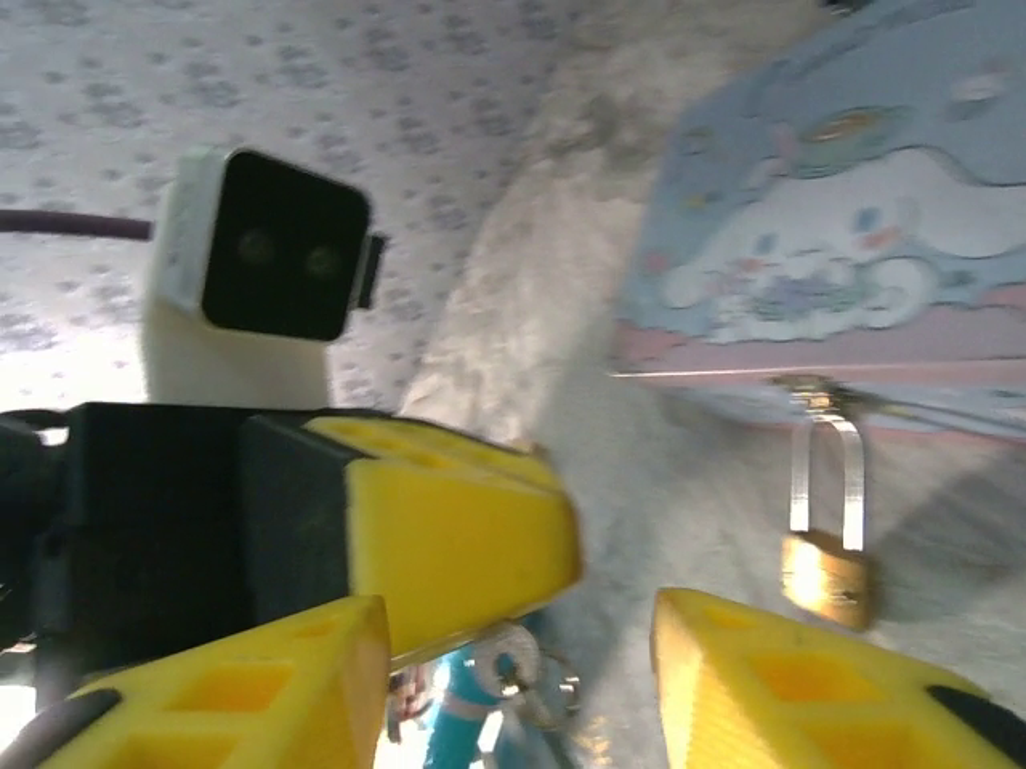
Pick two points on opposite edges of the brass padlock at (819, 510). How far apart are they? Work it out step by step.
Physical span ≈ 2.8 cm
Edge pixels: (791, 510), (864, 510)
Span in the image = 864 − 791 = 73 px
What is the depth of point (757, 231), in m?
0.213
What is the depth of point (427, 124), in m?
0.655
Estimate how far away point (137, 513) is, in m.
0.123
